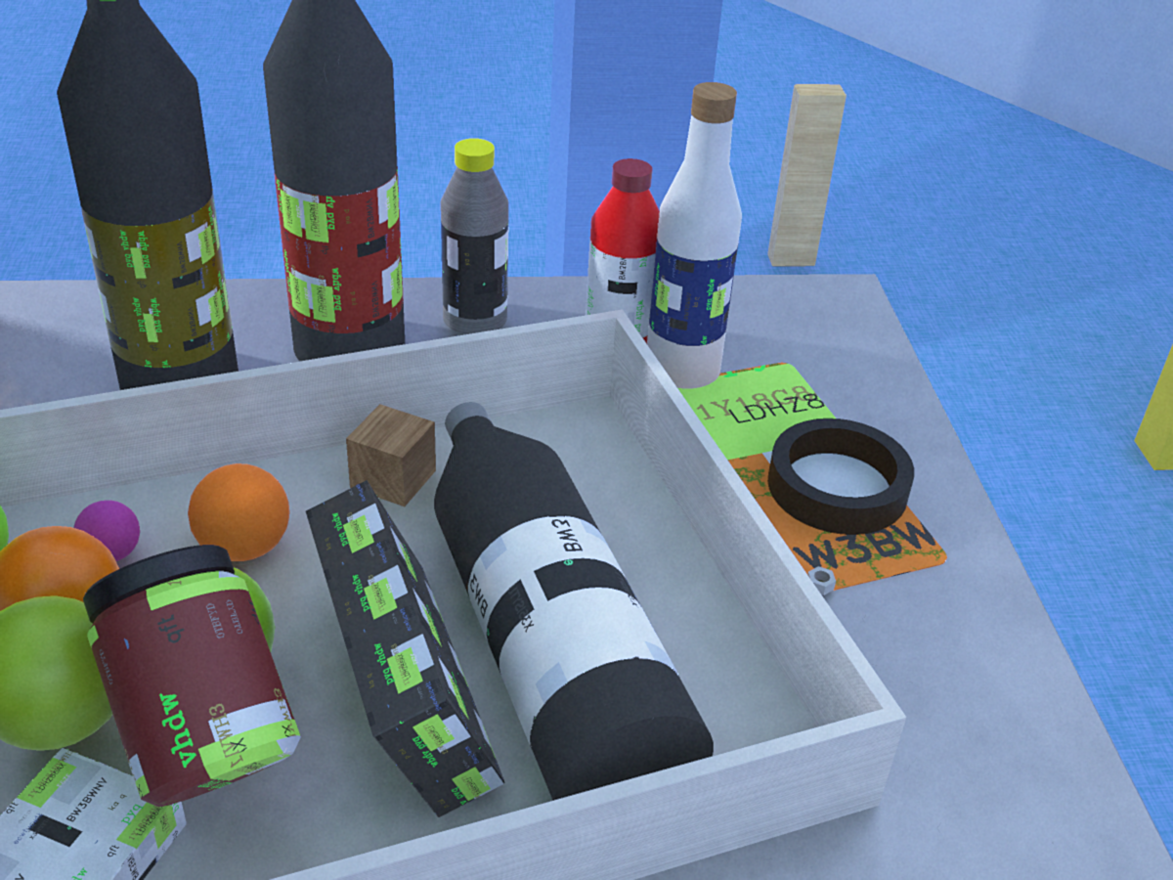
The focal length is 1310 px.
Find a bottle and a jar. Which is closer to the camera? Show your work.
Bottle: pixel (474, 242), depth ≈ 100.7 cm
Jar: pixel (188, 674), depth ≈ 61.8 cm
Depths: 61.8 < 100.7
Closer: jar
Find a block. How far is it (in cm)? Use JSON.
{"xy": [392, 454], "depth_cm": 86.5}
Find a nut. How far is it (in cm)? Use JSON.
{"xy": [824, 577], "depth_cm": 85.4}
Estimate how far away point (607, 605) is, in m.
0.707
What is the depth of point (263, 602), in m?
0.736
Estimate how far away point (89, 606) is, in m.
0.643
